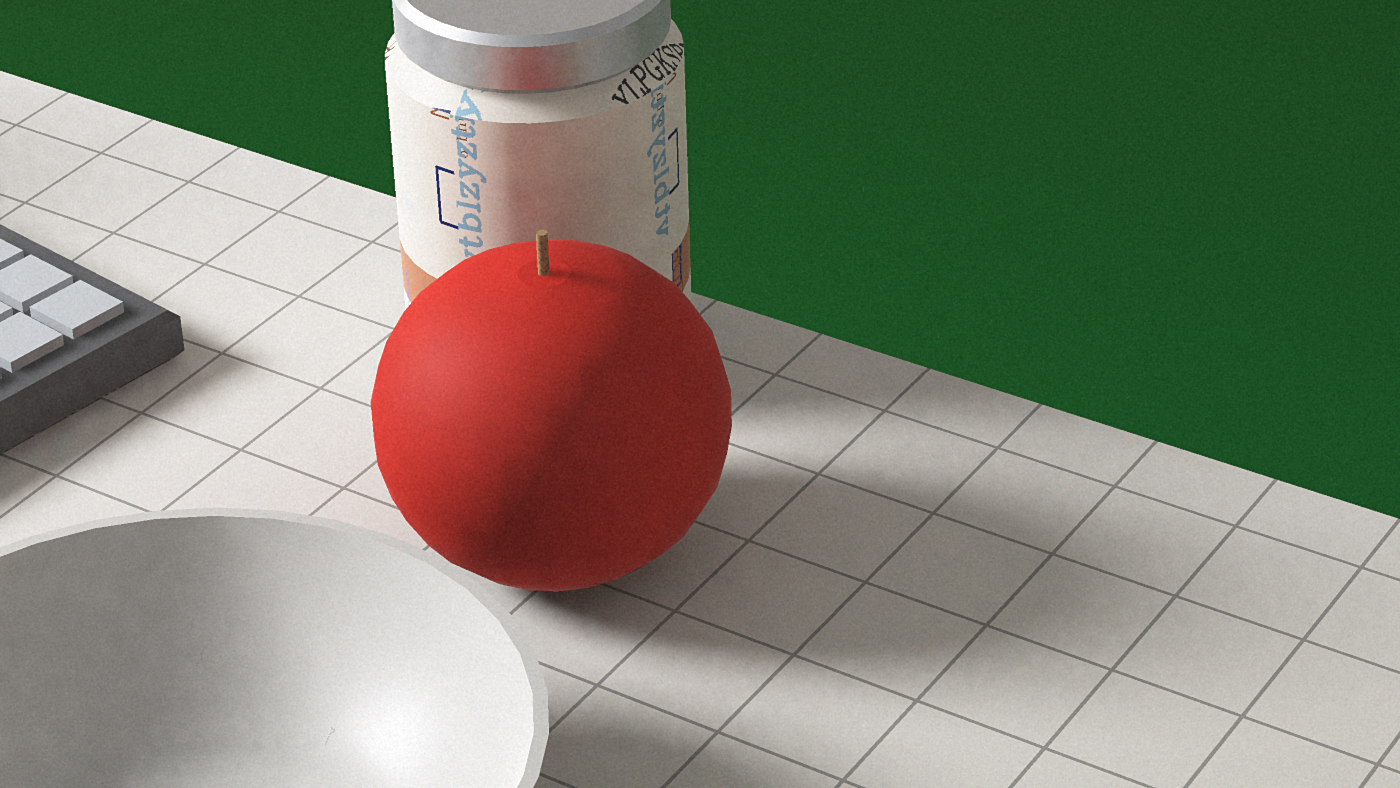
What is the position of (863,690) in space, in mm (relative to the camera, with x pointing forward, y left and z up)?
(751, -35, -63)

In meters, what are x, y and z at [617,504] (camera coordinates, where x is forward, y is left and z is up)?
(0.745, 0.018, -0.023)

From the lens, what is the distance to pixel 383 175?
9.277ft

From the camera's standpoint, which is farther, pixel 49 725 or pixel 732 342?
pixel 732 342

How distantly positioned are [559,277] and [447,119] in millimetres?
68

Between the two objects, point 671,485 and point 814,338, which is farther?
point 814,338

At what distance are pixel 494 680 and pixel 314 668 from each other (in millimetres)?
50

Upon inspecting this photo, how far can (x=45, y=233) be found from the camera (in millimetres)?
919

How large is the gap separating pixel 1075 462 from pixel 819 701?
107 millimetres

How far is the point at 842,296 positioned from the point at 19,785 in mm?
1961

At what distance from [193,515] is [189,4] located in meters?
2.400

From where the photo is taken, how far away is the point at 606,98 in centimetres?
80.3

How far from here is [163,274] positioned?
2.953ft

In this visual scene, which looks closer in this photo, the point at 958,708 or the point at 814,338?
the point at 958,708

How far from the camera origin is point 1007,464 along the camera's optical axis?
2.691ft

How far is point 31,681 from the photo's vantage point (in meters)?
0.730

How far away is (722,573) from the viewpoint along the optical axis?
2.583ft

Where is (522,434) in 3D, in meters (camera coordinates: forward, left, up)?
(0.738, 0.037, -0.009)

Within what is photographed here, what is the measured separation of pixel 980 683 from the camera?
0.752m

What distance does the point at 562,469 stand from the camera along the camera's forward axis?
73.9 centimetres

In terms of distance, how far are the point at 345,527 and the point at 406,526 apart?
0.072 meters
